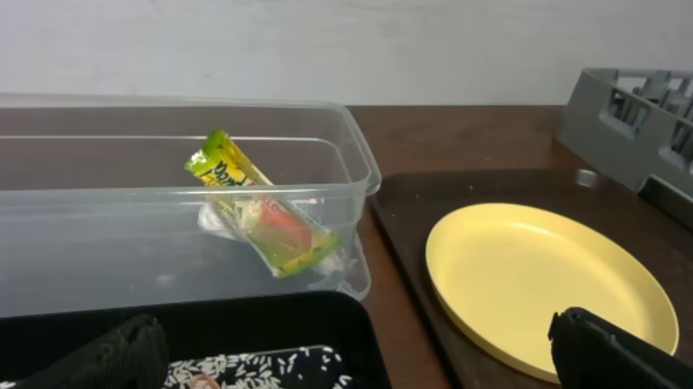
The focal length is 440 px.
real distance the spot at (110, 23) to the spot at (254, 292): 39 cm
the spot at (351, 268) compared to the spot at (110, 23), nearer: The spot at (351, 268)
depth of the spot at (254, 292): 31 cm
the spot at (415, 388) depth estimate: 27 cm
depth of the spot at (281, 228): 28 cm
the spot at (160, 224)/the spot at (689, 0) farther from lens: The spot at (689, 0)
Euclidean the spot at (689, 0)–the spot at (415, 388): 80 cm
